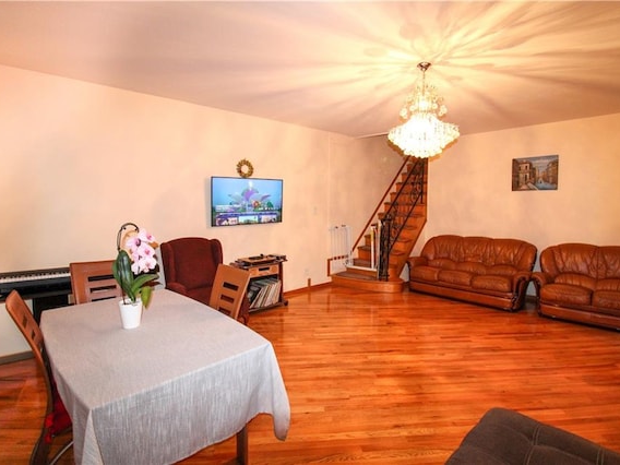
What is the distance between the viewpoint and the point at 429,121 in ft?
9.44

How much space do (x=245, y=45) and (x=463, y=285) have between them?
4.31 metres

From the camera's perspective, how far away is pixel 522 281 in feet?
15.2

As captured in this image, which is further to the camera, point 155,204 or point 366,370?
point 155,204

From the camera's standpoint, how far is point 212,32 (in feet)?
7.80

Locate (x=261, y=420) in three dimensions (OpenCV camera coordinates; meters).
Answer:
(-0.33, 1.30, 2.36)

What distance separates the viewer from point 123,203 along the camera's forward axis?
12.3ft

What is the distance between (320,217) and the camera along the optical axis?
232 inches

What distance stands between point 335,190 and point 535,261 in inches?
132

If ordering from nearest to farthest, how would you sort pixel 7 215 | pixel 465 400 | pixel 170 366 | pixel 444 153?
pixel 170 366 → pixel 465 400 → pixel 7 215 → pixel 444 153

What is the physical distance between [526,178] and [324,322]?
396 centimetres

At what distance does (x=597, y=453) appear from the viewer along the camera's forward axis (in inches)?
50.6

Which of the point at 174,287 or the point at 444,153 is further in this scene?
the point at 444,153

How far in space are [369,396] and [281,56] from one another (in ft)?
9.12

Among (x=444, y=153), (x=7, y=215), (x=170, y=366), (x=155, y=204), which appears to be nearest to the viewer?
(x=170, y=366)

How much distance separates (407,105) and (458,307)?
3073mm

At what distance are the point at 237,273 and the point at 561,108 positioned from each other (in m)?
4.52

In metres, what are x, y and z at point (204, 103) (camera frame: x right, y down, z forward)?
(-1.28, -1.58, 4.18)

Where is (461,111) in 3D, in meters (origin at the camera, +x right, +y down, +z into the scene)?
(1.98, -1.58, 4.38)

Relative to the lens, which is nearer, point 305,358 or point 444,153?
point 305,358

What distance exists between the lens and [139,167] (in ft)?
12.6

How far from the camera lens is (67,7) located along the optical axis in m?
2.11

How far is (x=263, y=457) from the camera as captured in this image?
2.01m
